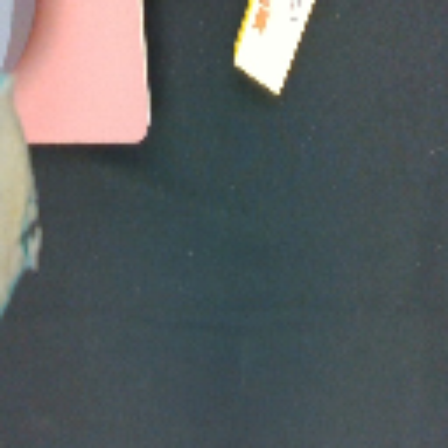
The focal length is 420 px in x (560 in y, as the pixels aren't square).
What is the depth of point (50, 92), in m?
0.265
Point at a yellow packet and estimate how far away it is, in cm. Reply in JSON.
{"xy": [278, 40], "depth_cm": 26.5}
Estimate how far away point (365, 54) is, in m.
0.284
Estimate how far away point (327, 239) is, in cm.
32.4
